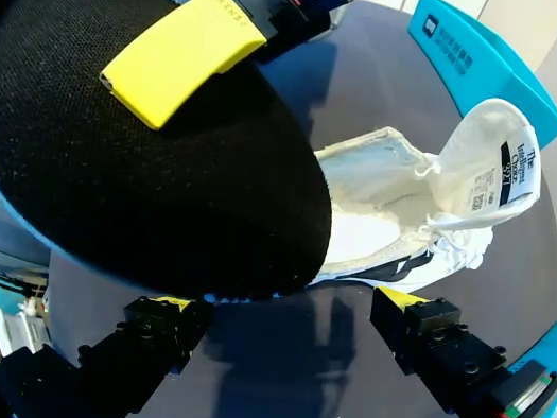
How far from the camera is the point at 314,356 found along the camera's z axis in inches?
6.53

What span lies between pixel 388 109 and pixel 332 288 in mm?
244

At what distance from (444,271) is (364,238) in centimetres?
8.1

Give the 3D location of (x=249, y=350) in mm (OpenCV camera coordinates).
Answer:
(-27, 126, 169)

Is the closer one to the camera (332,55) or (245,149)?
(245,149)

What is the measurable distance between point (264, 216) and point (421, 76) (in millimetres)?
427

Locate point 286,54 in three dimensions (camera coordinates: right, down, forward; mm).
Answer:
(10, -251, 300)

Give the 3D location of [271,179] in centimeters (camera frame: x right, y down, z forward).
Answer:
(-0.2, -0.9, 7.1)

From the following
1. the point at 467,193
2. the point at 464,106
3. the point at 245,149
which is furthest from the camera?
the point at 464,106

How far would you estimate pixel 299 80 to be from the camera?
10.85 inches

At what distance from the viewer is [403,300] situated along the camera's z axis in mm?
83

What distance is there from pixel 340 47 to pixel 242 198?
401 mm

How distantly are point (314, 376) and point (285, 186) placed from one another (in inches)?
7.16

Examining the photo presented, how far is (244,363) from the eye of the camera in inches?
6.48

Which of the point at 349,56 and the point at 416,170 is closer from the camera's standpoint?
the point at 416,170

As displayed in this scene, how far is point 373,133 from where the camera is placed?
0.105m

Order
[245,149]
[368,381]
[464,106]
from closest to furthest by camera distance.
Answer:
[245,149] < [368,381] < [464,106]

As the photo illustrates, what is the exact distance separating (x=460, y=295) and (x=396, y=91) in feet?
0.979

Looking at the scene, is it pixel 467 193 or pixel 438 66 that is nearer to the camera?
pixel 467 193

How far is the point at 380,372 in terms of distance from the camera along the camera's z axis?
0.155 meters

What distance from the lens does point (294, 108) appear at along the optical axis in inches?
10.08

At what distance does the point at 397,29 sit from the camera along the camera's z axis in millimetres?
370

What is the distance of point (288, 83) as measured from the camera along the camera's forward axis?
0.897 ft
